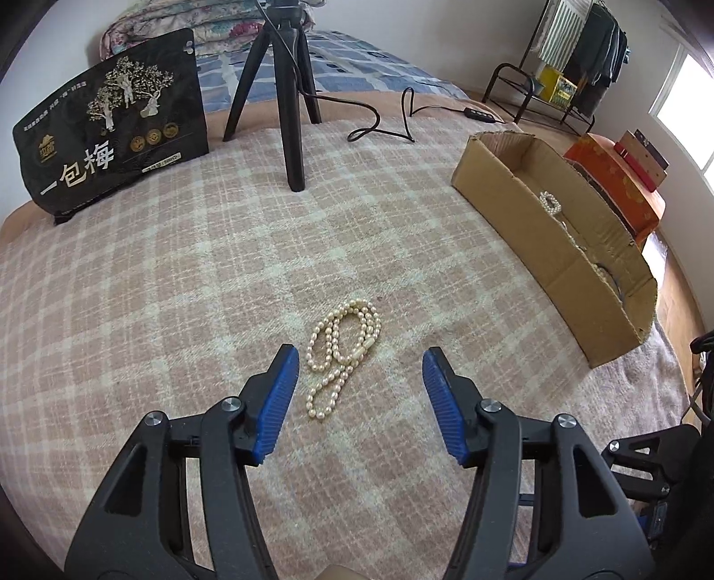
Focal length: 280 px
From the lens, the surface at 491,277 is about 0.214 m away.
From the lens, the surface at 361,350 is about 0.164 m away.
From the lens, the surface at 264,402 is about 0.077 m away.
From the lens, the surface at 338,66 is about 0.530 m away.
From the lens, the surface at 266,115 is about 0.301 m away.
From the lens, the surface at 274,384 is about 0.087 m away.
